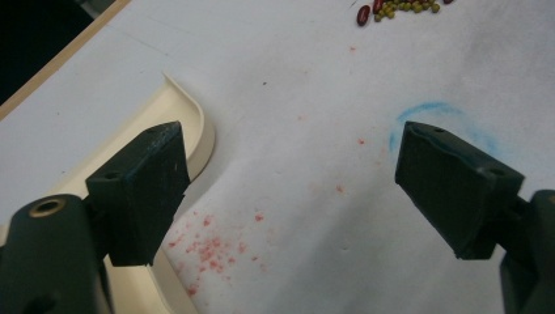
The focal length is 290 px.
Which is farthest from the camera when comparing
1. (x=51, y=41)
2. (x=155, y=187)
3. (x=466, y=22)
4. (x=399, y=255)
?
(x=51, y=41)

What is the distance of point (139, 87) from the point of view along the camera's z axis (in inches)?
10.08

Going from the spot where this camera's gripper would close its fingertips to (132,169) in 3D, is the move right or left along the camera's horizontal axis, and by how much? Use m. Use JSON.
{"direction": "left", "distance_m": 0.042}

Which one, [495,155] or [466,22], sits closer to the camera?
[495,155]

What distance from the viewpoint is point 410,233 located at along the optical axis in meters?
0.13

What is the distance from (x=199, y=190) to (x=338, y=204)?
0.09 m

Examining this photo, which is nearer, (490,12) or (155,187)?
(155,187)

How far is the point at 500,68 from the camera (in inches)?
5.77

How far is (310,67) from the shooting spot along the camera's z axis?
0.19m

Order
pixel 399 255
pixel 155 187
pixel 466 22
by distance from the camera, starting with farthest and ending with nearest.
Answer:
pixel 466 22, pixel 399 255, pixel 155 187

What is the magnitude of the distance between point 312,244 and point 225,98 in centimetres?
12.3

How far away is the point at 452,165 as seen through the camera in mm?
77

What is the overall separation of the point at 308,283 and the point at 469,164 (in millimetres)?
88

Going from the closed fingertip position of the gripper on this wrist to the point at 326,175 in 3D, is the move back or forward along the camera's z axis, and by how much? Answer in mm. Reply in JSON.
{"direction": "forward", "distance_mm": 45}

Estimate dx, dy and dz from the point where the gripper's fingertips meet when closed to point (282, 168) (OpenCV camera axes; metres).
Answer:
(-0.002, 0.011, 0.056)

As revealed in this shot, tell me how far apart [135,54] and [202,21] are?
78 mm

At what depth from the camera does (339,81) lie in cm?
17.9

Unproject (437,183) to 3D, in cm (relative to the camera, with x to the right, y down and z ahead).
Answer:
(4.7, 0.8, 8.4)

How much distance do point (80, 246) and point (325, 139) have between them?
12.9cm

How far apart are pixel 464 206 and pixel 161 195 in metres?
0.09

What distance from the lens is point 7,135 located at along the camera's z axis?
0.977 feet

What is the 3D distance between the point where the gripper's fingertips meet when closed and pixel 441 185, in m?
0.05

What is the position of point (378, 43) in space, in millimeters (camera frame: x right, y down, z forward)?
(65, -73, 182)

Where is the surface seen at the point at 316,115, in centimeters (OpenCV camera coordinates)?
(2.3, -2.5, 17.3)

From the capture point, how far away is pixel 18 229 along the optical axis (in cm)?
6.2

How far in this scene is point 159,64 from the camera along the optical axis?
26.2cm
